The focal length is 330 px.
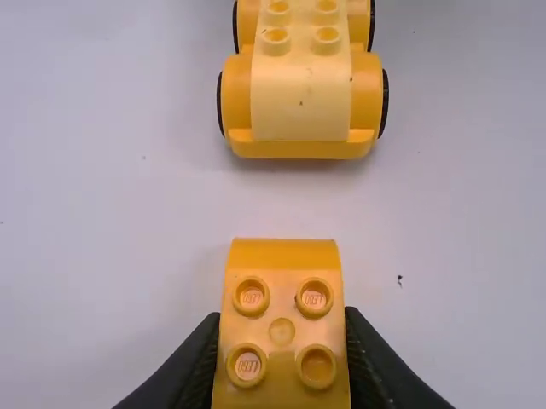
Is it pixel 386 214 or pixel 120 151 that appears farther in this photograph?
pixel 120 151

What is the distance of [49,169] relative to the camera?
0.138m

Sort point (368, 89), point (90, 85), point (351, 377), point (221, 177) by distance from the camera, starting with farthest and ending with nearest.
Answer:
1. point (90, 85)
2. point (221, 177)
3. point (368, 89)
4. point (351, 377)

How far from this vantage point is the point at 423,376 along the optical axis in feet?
0.311

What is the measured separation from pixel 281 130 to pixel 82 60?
13.2 cm

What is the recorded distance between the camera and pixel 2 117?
15.5 centimetres

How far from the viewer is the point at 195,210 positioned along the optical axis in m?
0.125

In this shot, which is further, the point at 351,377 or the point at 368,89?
the point at 368,89

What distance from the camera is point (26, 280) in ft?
0.376

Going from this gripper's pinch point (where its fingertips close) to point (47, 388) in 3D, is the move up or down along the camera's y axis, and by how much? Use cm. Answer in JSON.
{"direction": "down", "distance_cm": 1.9}

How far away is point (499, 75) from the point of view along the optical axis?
0.503 feet

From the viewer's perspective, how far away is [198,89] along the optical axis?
158 millimetres

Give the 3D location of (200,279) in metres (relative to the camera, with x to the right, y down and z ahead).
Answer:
(-0.027, 0.024, 0.112)

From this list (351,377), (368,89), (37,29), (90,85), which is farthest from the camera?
(37,29)

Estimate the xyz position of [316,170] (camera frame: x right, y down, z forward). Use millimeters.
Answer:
(14, -15, 131)

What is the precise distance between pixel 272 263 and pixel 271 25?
3.21 inches

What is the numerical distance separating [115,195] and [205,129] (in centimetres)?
4.6

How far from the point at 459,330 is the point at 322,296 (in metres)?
0.048

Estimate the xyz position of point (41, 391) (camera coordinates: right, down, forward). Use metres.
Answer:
(-0.071, 0.054, 0.097)

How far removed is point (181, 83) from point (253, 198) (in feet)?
0.249

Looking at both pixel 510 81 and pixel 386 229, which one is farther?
pixel 510 81

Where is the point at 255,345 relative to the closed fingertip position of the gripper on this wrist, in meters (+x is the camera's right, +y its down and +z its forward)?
(-0.006, -0.002, -0.017)

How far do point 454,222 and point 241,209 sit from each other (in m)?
0.077

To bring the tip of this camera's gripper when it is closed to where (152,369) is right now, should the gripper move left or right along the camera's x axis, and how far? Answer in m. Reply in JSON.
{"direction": "left", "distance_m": 0.039}

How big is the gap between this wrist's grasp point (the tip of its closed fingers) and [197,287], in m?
0.033

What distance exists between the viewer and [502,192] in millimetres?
123

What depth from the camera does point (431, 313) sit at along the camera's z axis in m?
0.103
